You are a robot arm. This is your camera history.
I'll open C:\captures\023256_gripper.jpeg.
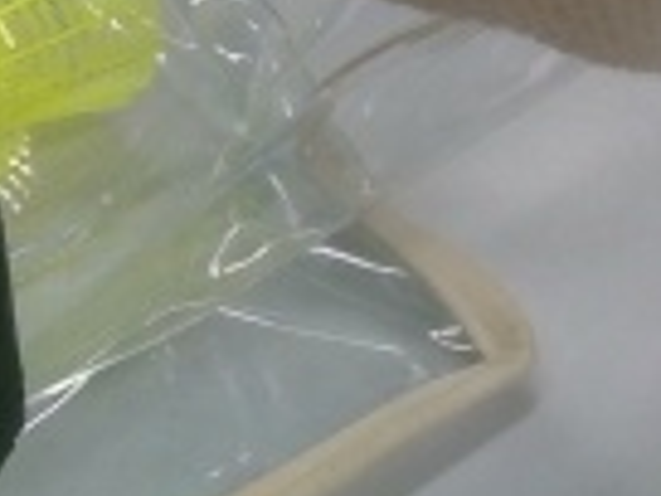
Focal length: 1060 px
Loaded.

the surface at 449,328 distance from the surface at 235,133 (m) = 0.07
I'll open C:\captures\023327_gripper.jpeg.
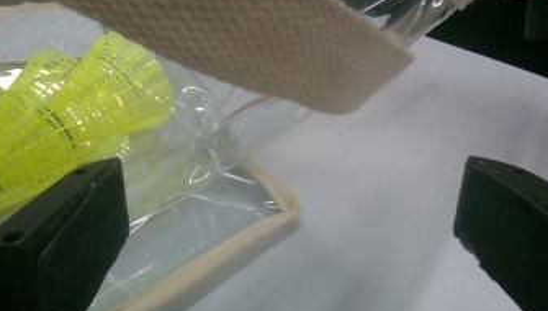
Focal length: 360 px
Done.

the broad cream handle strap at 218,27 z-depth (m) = 0.06
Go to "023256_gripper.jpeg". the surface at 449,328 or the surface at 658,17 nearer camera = surface at 658,17
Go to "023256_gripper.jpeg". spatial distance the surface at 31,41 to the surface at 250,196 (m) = 0.06
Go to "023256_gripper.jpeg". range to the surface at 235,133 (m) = 0.25
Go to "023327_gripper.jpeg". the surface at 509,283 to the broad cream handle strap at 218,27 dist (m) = 0.08
